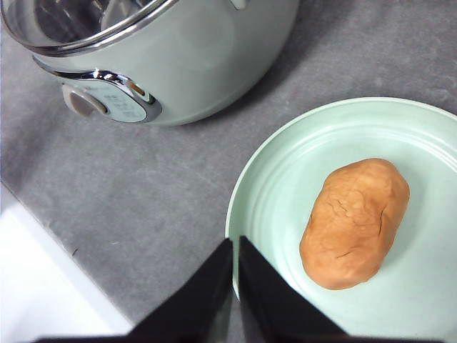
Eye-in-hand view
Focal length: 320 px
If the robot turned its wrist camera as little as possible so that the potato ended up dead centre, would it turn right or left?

right

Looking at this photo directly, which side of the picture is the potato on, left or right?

right

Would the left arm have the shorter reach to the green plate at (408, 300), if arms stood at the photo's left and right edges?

no

